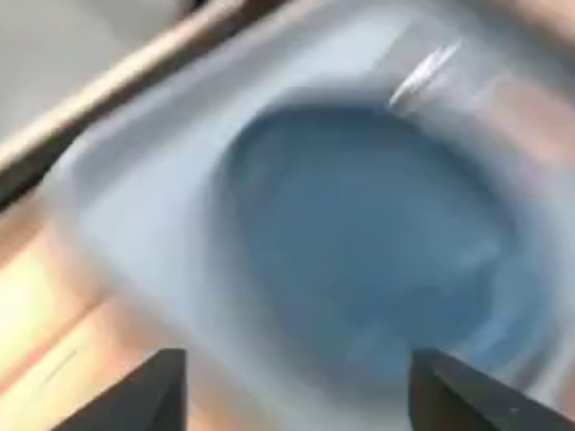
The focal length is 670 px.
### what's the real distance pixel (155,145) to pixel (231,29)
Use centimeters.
14.5 cm

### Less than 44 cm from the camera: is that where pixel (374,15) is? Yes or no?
no

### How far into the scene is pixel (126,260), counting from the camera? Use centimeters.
44.8 cm

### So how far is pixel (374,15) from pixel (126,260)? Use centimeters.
37.1 cm

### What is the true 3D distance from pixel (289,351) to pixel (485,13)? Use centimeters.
43.1 cm

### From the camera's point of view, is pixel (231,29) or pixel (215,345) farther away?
pixel (231,29)

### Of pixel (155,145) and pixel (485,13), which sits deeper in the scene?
pixel (485,13)

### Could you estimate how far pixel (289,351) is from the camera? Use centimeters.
44.2 cm

